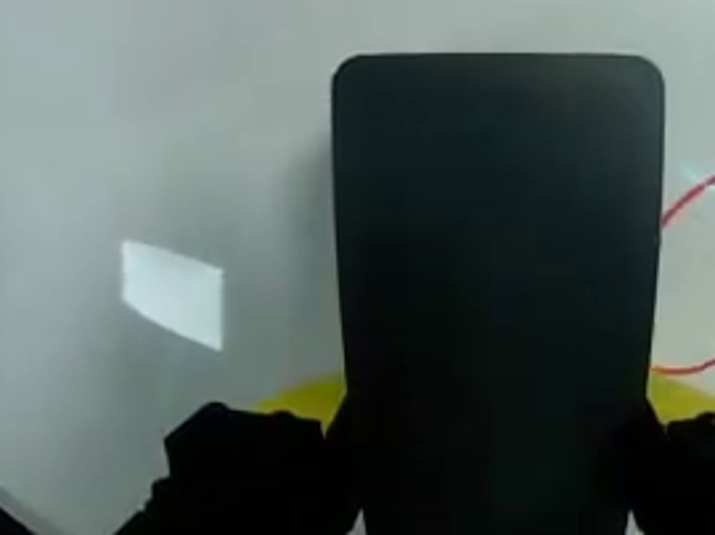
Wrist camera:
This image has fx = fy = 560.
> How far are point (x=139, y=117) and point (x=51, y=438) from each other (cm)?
About 12.0 centimeters
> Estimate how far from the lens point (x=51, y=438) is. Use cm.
About 17.3 centimeters
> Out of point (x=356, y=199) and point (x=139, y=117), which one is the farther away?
Point (x=139, y=117)
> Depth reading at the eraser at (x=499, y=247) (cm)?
About 8.0 centimeters
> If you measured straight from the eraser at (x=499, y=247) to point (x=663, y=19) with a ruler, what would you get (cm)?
About 6.0 centimeters
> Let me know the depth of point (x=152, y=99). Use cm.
About 13.0 centimeters
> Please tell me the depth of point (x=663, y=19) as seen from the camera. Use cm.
About 9.0 centimeters
